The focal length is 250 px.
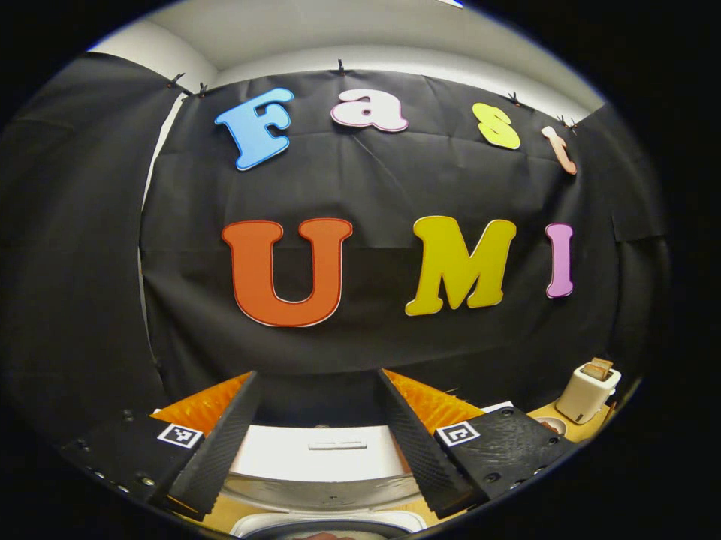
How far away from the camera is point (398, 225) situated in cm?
53.8

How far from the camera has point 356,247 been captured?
52.9cm

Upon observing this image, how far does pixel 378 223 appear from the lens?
533mm

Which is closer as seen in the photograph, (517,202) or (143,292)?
(143,292)

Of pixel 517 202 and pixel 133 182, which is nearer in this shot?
pixel 133 182

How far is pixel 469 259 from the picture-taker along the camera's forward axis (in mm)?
563

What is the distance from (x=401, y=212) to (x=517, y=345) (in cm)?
57.4

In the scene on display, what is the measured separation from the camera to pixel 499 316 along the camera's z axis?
1.942 feet

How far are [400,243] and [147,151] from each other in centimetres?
74.8

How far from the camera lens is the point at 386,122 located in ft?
1.728

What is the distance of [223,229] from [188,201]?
0.140 m

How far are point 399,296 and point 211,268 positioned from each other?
0.444 meters

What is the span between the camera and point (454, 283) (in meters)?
0.563

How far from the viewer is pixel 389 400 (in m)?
0.115

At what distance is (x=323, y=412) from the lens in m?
0.508

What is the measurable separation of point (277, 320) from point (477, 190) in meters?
0.622

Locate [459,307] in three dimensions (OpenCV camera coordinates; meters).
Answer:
(0.255, 0.106, 0.571)

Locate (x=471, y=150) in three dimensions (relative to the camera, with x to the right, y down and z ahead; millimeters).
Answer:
(328, -379, 548)

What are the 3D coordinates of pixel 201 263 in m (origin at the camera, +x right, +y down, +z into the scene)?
(-0.368, -0.019, 0.472)

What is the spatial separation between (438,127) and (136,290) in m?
0.939

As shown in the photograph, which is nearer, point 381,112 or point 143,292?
point 143,292
